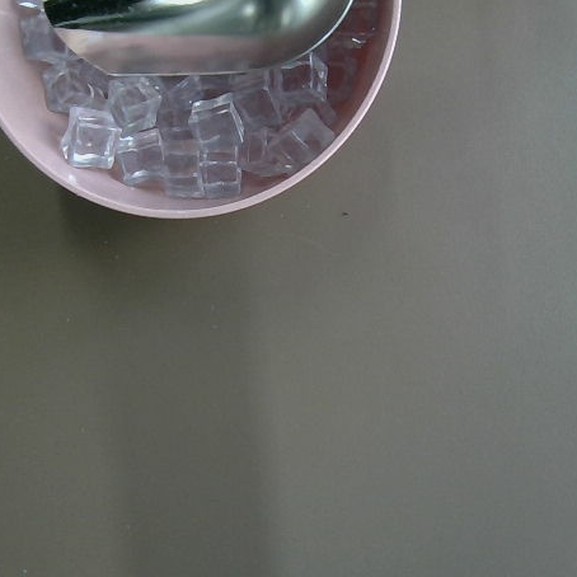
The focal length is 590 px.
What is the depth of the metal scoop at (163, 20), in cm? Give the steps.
Actual size ≈ 13.6 cm
Opposite edges: (51, 20), (339, 20)
Size in the image = 339 − 51 = 288 px
Depth = focal length × actual size ÷ size in the image = 590 × 13.6 ÷ 288 = 27.9 cm
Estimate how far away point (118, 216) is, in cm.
36.4
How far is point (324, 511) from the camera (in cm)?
35.6
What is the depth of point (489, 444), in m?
0.35
